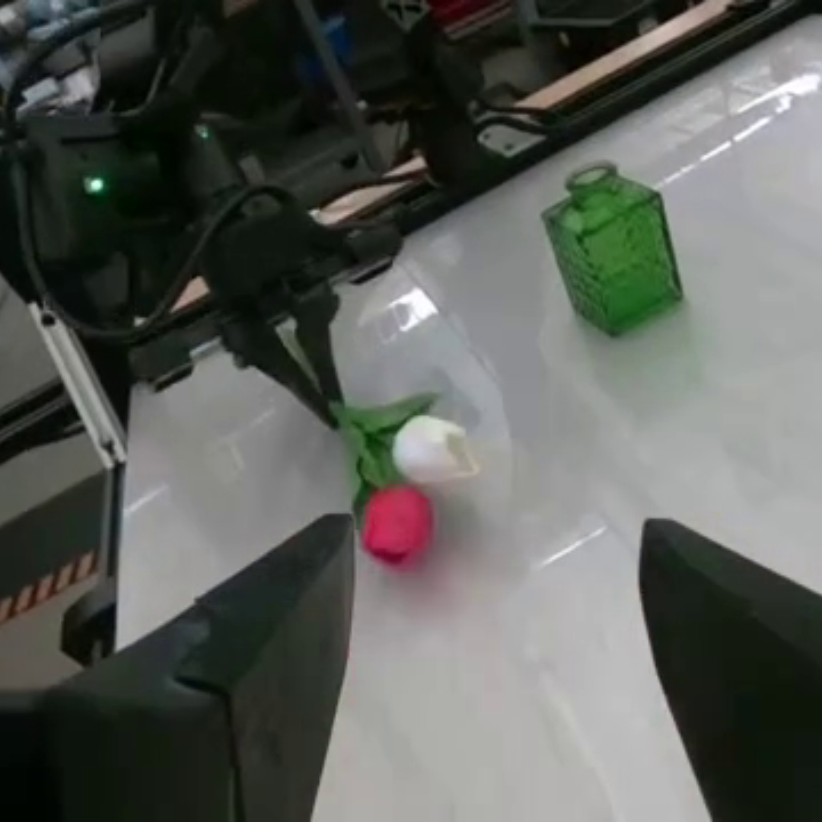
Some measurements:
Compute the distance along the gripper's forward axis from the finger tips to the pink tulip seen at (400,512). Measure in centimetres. 21.0 cm.
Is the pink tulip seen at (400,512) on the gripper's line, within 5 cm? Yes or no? No.
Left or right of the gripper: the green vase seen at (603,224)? Right.
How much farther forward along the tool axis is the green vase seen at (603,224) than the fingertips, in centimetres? 31.3 cm.
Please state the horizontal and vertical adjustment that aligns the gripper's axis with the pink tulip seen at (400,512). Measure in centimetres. 2.6 cm to the left and 10.8 cm down.
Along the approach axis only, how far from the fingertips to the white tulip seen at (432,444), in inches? 9.5 in.
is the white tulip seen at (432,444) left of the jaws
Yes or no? Yes.
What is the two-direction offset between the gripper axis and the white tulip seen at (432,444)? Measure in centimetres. 1.1 cm to the left and 8.6 cm down.
